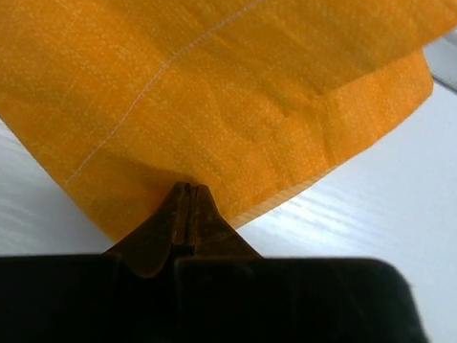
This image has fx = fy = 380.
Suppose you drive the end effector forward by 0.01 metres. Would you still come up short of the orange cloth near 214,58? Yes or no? yes
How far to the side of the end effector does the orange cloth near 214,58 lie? 0.009 metres right
